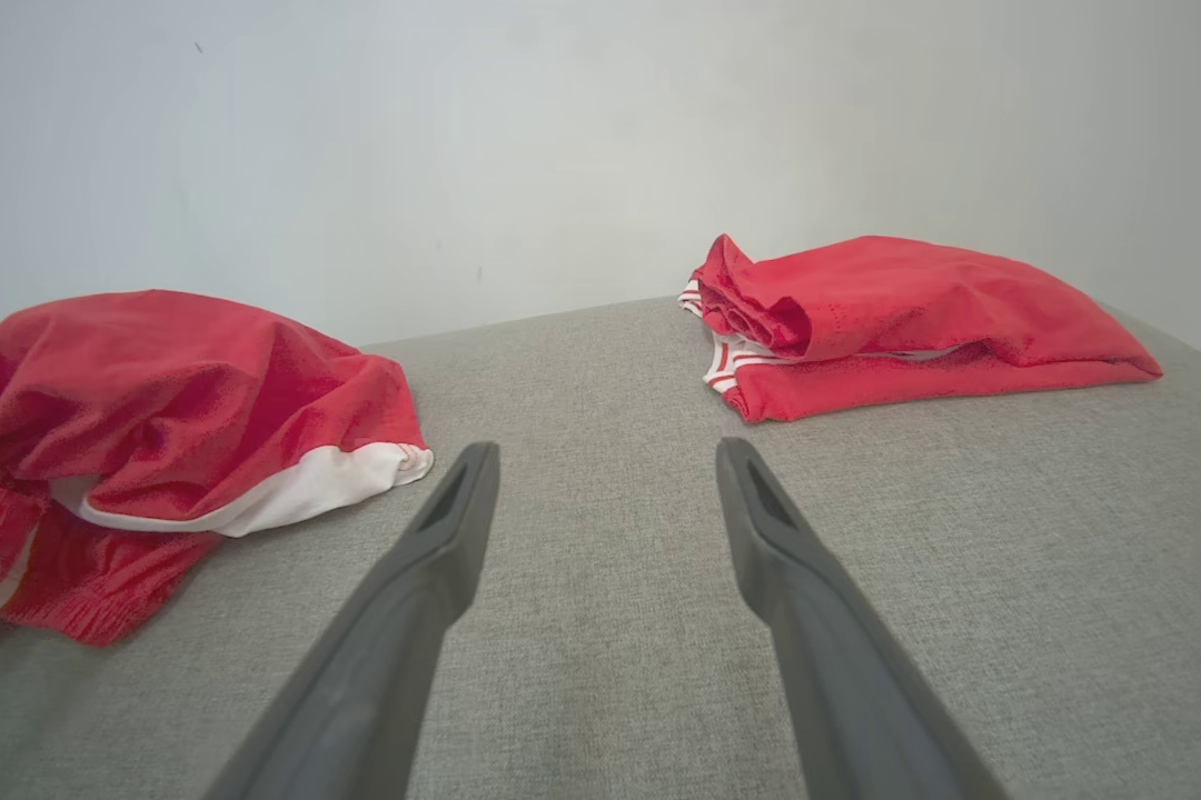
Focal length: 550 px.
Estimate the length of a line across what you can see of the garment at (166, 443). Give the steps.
Physical size: about 13.7 cm
Endpoints: (158, 290), (175, 592)
Size in pixels = sqrt((175 - 158)^2 + (592 - 290)^2) = 302 px
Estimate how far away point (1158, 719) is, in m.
0.145
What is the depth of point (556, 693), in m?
0.173
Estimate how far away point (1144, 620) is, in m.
0.169
